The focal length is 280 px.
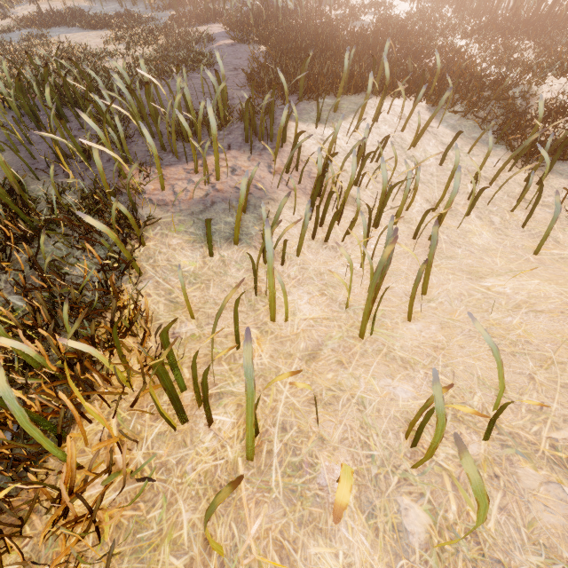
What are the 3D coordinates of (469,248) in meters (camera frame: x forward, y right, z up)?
(4.28, 2.79, 0.53)

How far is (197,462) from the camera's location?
6.20ft

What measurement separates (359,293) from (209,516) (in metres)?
2.77

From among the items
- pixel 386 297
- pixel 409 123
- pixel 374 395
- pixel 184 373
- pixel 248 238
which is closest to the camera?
pixel 374 395

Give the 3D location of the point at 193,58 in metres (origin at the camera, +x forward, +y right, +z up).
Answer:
(9.06, -2.90, 7.21)

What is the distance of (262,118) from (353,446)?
528 centimetres

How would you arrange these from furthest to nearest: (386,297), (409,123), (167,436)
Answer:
1. (409,123)
2. (386,297)
3. (167,436)

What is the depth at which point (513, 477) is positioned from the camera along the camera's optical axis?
173 cm

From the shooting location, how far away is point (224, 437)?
6.58ft

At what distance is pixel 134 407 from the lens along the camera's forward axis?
226 cm

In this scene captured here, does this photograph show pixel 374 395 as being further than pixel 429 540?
Yes

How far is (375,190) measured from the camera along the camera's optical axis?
528 cm

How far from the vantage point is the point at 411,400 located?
86.5 inches

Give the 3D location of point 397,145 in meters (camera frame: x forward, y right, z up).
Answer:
(5.98, 2.38, 2.92)

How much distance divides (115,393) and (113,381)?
0.98 ft

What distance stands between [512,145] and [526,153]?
1.52 ft

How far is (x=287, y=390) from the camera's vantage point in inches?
91.4

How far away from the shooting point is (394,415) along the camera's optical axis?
2.10 metres

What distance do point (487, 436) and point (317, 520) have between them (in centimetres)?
123

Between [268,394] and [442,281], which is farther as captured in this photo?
[442,281]

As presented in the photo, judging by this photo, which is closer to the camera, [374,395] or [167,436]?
[167,436]

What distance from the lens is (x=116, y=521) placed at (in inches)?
66.4

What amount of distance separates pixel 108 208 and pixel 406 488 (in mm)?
4557
